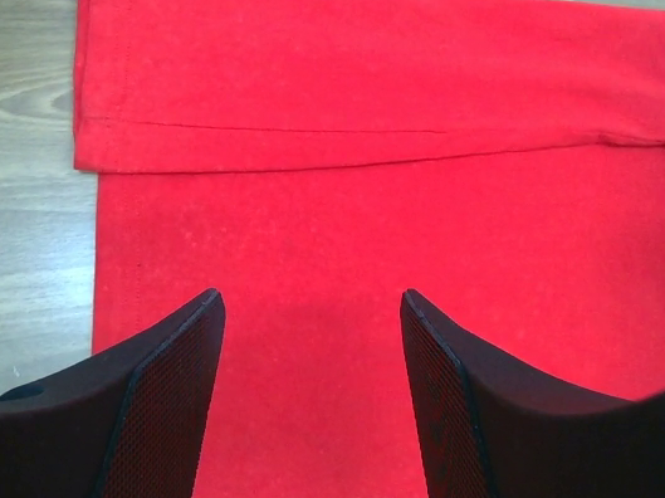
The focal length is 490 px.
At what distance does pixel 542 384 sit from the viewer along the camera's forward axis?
0.256 feet

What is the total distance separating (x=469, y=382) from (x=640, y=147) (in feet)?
1.080

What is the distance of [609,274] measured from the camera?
1.038 ft

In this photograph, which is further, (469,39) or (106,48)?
(469,39)

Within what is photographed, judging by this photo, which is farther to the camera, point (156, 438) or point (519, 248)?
point (519, 248)

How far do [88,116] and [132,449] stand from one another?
0.223 m

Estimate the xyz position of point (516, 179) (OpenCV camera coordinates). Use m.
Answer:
(0.116, -0.044, 0.310)

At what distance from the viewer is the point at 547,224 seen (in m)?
0.311

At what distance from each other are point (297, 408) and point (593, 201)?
22.9 cm

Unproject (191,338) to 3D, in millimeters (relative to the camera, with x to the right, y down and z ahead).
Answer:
(-33, 21, 115)

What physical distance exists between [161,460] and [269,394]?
175 millimetres

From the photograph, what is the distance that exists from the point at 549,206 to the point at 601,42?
4.92 inches

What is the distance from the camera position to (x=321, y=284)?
27.7 centimetres

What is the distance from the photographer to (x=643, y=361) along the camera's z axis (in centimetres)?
31.5

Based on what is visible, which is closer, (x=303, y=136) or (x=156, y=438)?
(x=156, y=438)

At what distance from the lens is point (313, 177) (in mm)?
283

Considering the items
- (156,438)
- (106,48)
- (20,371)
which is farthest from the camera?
(106,48)

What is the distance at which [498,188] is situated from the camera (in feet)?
1.006

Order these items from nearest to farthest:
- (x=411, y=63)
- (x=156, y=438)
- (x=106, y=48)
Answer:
(x=156, y=438) → (x=106, y=48) → (x=411, y=63)

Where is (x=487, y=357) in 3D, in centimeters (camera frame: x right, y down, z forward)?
(2.9, 2.0, 9.2)

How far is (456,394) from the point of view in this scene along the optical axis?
0.276 feet

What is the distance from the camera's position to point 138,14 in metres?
0.269

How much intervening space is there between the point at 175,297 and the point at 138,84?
0.118 m
